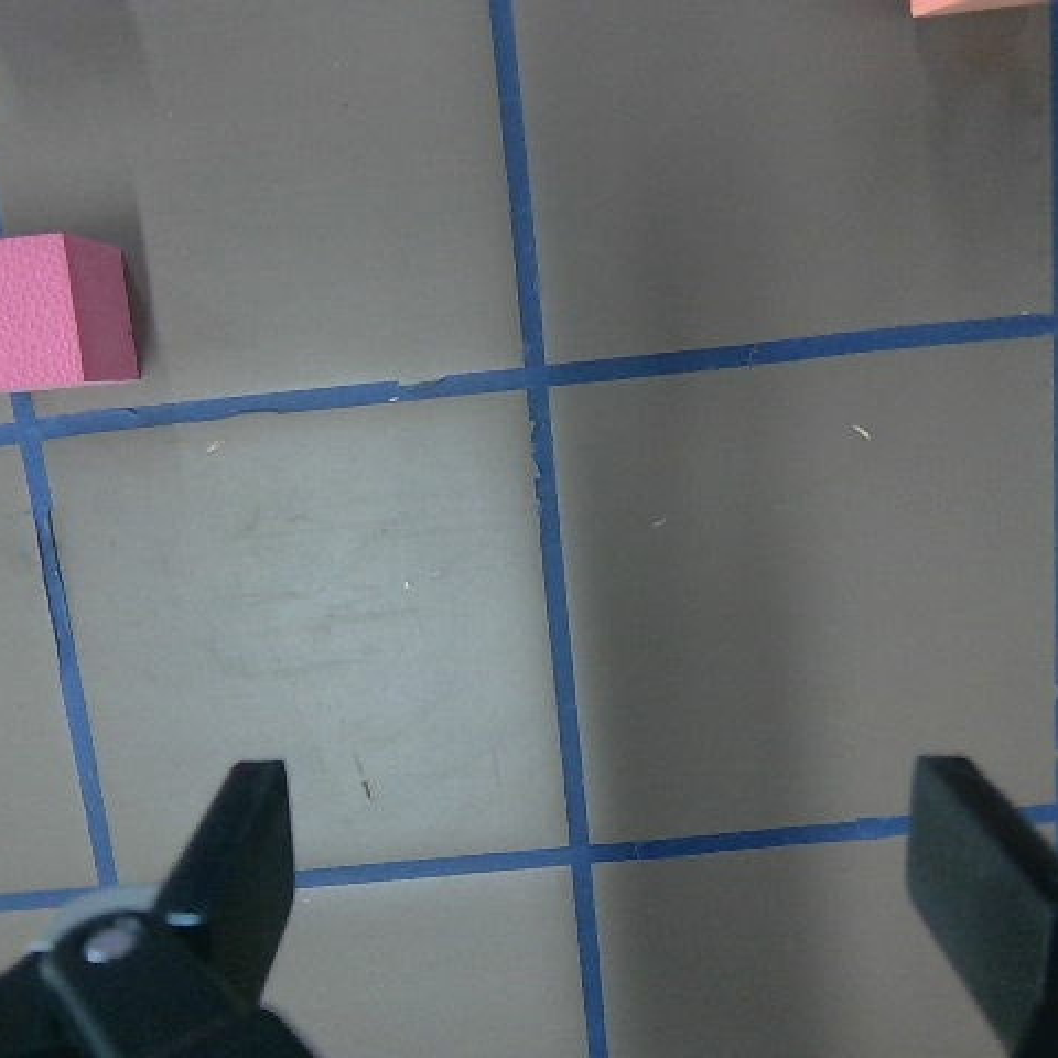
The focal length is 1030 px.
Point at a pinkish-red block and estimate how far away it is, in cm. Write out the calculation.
Pixel: (29, 309)
Edges: (20, 236), (37, 390)
Apparent size = sqrt((37 - 20)^2 + (390 - 236)^2) = 155 px
Actual size ≈ 6.0 cm
Depth = focal length * actual size / apparent size = 1030 * 6.0 / 155 = 39.9 cm
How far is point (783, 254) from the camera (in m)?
0.461
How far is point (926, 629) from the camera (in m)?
0.490
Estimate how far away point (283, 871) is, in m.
0.138
